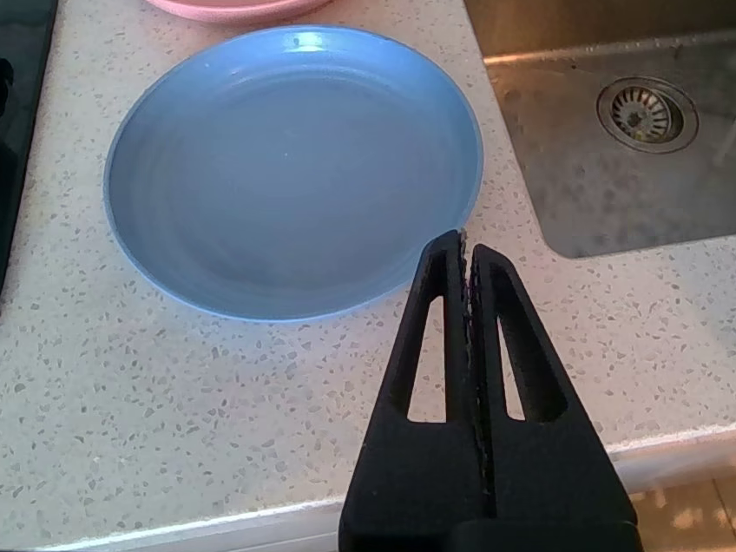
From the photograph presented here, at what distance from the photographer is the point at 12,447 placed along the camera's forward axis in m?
0.260

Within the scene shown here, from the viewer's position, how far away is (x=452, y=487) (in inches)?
3.02

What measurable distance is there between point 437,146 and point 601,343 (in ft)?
0.456

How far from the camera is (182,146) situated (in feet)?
1.074

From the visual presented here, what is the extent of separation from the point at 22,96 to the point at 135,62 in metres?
0.068

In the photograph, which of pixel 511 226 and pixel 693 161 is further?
pixel 693 161

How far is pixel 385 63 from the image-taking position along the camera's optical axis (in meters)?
0.338

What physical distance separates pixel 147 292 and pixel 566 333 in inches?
8.31

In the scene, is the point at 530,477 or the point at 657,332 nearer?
the point at 530,477

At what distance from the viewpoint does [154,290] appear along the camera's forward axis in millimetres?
293

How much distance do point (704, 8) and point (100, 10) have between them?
2.088 feet

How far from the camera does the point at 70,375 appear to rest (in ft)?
0.900

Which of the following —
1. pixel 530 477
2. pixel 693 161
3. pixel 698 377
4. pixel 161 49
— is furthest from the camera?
pixel 693 161

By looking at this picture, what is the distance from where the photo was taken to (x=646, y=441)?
0.823 feet

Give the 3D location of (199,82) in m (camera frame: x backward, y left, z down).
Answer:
(-0.342, 0.099, -0.115)

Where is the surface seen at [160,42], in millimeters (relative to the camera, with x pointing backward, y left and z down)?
(-375, 133, -151)

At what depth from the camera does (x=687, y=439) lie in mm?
252

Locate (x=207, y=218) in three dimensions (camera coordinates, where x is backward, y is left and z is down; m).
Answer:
(-0.305, 0.084, -0.031)

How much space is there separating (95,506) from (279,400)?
0.087 metres

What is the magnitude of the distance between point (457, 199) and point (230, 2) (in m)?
0.225

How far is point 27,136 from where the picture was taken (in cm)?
33.8

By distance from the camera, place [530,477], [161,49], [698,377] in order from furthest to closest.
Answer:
[161,49] → [698,377] → [530,477]
